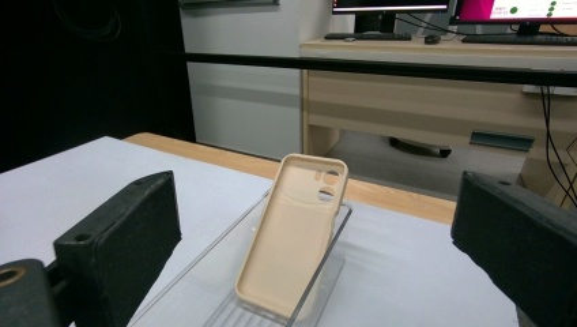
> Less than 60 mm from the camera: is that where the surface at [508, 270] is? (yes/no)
no
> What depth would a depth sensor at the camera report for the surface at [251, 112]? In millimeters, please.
1755 mm
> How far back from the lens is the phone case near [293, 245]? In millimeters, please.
301 mm
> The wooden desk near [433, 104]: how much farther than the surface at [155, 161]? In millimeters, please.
706 mm
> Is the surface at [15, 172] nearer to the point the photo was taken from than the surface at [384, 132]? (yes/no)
yes
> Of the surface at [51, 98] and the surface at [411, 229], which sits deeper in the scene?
the surface at [51, 98]
